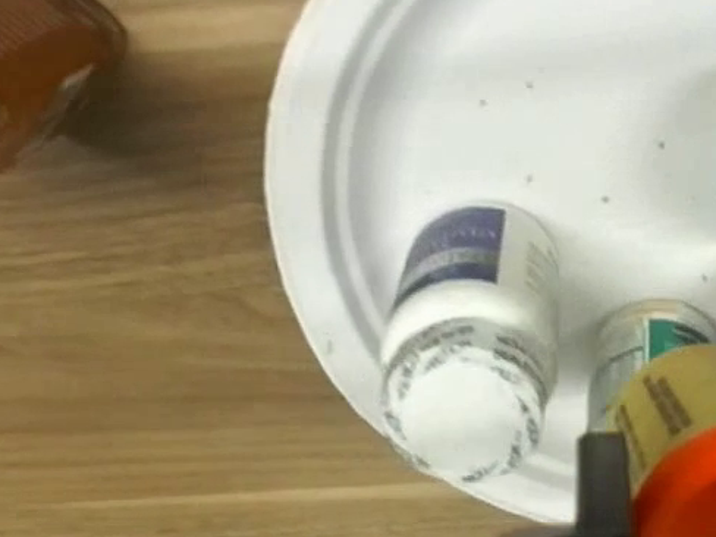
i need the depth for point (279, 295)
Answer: 13.9 in
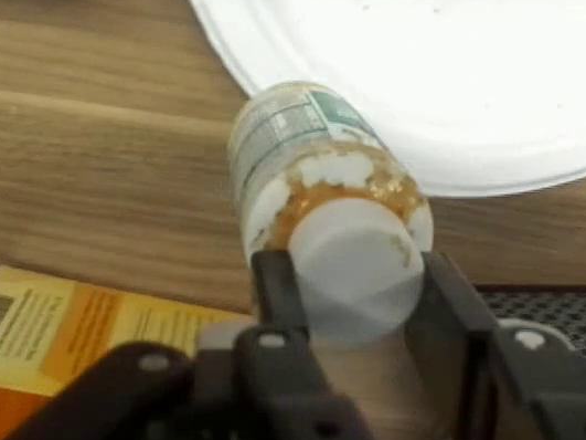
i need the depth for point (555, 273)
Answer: 13.4 in
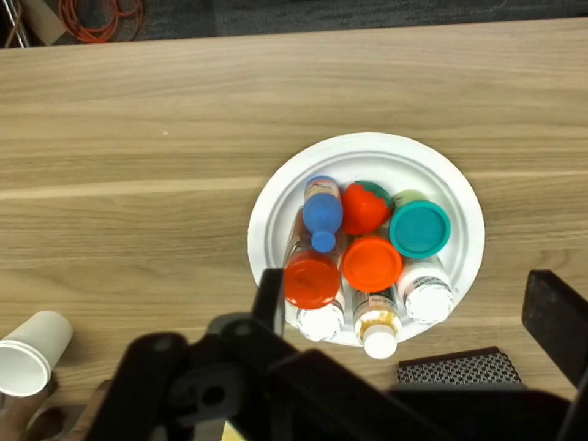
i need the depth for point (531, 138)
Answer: 15.2 in
